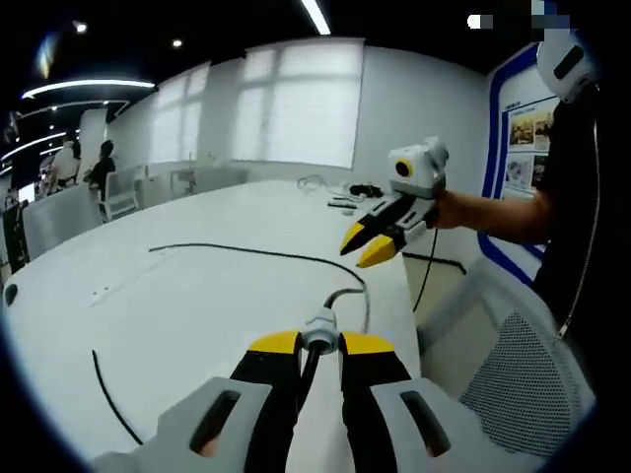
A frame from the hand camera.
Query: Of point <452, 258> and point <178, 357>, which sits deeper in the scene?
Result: point <452, 258>
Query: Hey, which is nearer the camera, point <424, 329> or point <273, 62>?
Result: point <424, 329>
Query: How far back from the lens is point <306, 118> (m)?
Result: 2.27
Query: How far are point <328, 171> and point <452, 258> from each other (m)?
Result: 1.87
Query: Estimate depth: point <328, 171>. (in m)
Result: 2.43
